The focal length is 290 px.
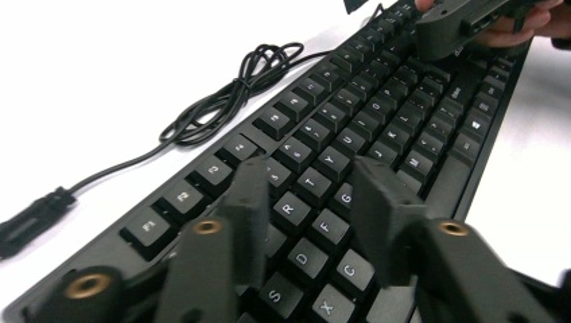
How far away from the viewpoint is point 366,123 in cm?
17.7

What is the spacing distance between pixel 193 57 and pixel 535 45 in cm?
34.4

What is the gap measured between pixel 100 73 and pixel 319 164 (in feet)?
0.553

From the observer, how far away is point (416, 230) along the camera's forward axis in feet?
0.242

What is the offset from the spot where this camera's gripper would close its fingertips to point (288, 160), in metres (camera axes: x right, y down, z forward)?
(-0.008, -0.008, 0.040)

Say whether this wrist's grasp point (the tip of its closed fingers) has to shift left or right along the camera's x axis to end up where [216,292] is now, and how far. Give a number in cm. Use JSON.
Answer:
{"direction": "left", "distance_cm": 2.2}

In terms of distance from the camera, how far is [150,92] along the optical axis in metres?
0.199

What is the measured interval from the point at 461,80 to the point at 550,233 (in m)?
0.119

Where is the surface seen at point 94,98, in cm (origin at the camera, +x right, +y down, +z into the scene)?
(-12.4, -4.1, 18.9)

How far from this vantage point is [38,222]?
0.130 meters

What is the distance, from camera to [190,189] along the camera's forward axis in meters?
0.134

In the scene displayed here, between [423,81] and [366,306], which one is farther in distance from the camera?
[423,81]

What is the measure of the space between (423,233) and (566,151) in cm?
22.9

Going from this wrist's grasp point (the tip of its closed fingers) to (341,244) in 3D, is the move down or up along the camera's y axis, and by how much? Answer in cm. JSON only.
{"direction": "down", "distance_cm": 3.0}

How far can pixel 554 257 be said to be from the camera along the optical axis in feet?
0.531

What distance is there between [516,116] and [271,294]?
241mm

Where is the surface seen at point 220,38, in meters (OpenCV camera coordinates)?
(-0.056, -0.105, 0.247)

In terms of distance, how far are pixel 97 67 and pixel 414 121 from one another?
0.221 meters

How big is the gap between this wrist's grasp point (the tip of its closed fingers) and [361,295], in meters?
0.053

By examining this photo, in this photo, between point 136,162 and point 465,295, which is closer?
point 465,295

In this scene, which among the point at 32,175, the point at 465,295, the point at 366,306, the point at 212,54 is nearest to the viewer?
the point at 465,295

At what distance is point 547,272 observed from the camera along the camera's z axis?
156 millimetres

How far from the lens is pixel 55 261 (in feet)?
0.422

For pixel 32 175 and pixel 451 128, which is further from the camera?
pixel 451 128

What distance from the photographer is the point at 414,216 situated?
0.073 m

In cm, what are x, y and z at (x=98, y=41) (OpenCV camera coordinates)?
(-14.5, -9.4, 22.6)

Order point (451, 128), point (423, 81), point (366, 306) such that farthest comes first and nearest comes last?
point (423, 81), point (451, 128), point (366, 306)
